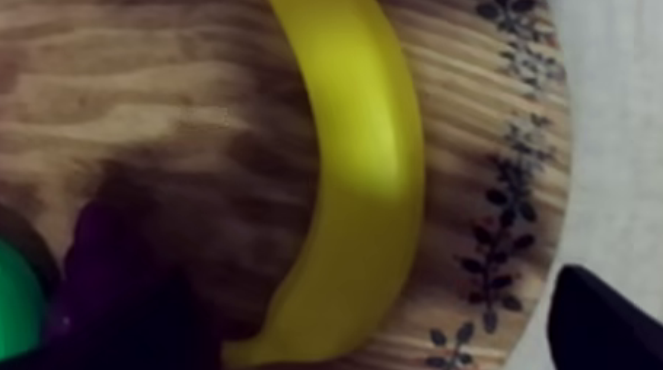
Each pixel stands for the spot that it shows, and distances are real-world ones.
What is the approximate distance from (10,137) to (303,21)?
12.5cm

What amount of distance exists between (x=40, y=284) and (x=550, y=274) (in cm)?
18.0

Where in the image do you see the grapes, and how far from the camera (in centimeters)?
(121, 271), 16.2 centimeters

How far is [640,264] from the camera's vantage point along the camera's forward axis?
196mm

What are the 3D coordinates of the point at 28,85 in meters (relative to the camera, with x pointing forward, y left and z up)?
(0.187, 0.114, 0.036)

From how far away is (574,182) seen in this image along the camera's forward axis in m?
0.191

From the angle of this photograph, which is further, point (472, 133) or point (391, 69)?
point (472, 133)

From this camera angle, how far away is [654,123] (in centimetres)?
18.6

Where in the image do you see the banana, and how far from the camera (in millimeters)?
(354, 155), 153 millimeters

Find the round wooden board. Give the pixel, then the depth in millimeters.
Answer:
[107,38], 183 millimeters

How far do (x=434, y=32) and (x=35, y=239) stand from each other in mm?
165

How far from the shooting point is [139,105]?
0.187m

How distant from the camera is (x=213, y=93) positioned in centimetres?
18.5

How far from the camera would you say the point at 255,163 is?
0.622 feet

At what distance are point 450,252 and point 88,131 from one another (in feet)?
0.441

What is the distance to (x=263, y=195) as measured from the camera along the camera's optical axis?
0.191 m

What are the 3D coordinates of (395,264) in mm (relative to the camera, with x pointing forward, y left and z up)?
(164, -19, -23)

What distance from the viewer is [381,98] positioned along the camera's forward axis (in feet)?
0.489

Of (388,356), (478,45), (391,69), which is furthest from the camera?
(388,356)

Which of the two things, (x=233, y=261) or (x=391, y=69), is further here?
(x=233, y=261)
